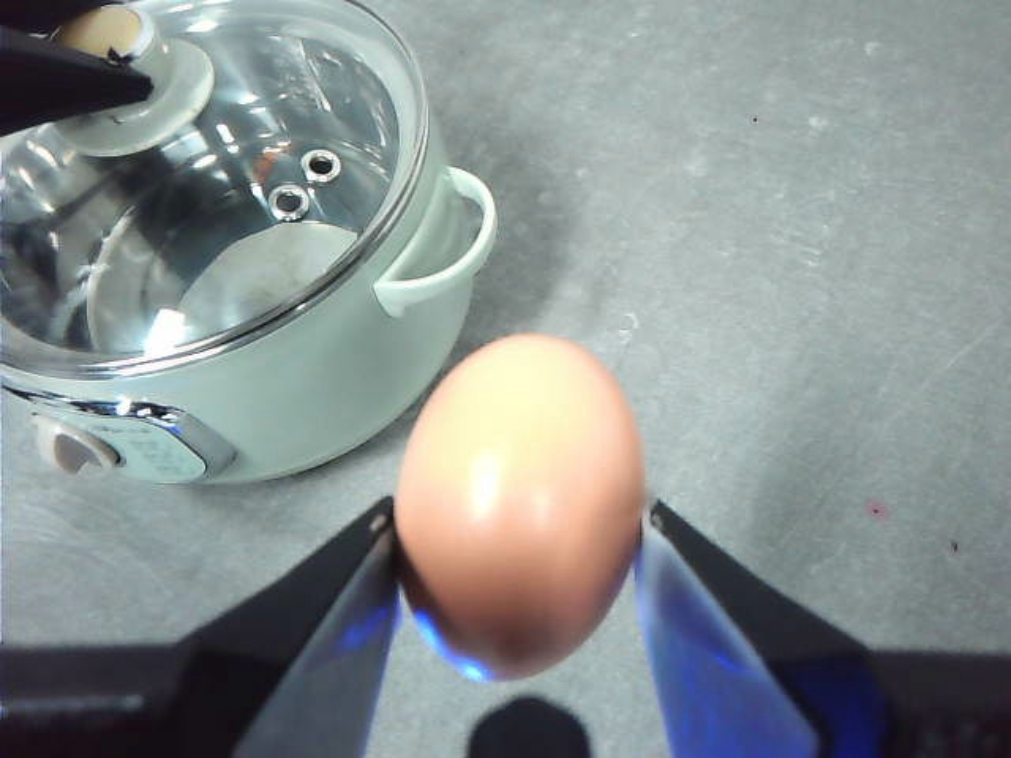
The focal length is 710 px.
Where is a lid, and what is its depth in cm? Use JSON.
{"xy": [174, 221], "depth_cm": 43.3}
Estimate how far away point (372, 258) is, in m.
0.294
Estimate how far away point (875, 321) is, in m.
0.404
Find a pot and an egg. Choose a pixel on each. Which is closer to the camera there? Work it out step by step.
Pot: pixel (244, 256), depth ≈ 42.7 cm
Egg: pixel (522, 490), depth ≈ 10.3 cm
Comparison: 10.3 < 42.7
Closer: egg
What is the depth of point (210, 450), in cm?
31.7
